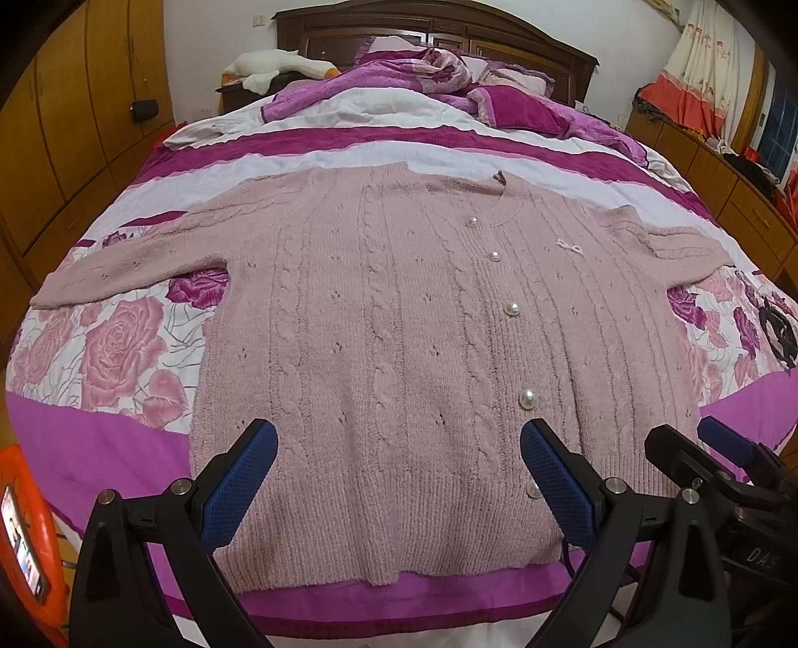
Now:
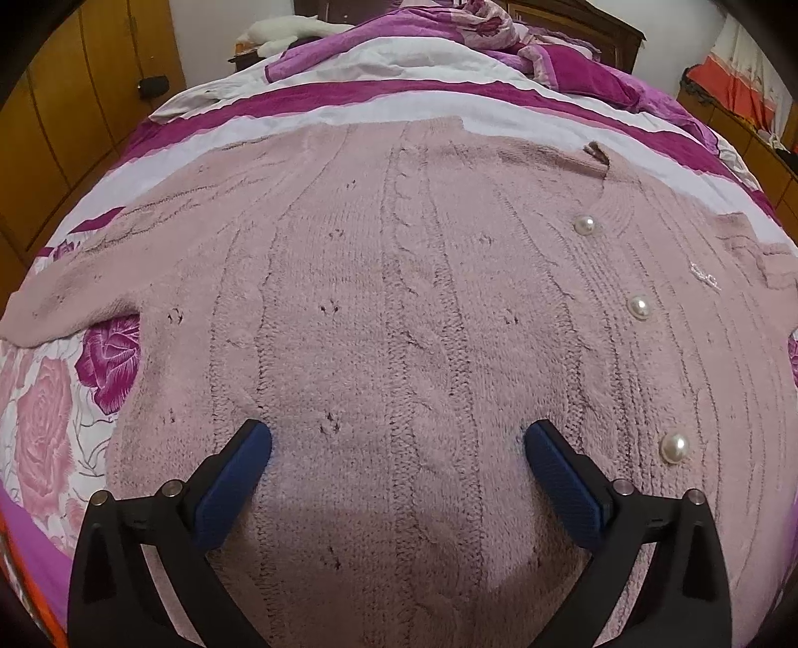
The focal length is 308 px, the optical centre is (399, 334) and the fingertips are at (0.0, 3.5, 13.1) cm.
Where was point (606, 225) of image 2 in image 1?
[486, 221]
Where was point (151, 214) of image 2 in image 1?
[213, 216]
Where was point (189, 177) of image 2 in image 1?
[237, 196]
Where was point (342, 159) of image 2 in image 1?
[334, 192]
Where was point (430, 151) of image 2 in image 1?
[384, 187]
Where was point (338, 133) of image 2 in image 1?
[329, 174]
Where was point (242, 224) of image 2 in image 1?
[282, 224]
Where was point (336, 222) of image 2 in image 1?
[334, 225]
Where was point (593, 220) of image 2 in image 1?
[477, 218]
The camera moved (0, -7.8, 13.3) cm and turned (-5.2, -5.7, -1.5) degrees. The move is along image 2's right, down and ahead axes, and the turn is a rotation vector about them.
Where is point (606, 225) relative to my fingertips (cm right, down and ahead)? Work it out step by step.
Match in image 1: (486, 221)
Lens distortion: too large to triangulate
Estimated depth ≈ 15.6 cm
Right of the camera ≈ 13.4 cm
Down from the camera ≈ -7.1 cm
From the fingertips = (right, down, depth) - fingertips = (13.4, -7.1, 15.6) - (0.0, 3.5, 13.1) = (13.4, -10.6, 2.5) cm
Would closing now pinch that exact spot? no
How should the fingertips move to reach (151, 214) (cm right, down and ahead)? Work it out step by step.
Match in image 1: (213, 216)
Lens distortion: too large to triangulate
Estimated depth ≈ 15.6 cm
Right of the camera ≈ -18.0 cm
Down from the camera ≈ -8.8 cm
From the fingertips = (right, down, depth) - fingertips = (-18.0, -8.8, 15.6) - (0.0, 3.5, 13.1) = (-18.0, -12.3, 2.5) cm
Would closing now pinch that exact spot? no
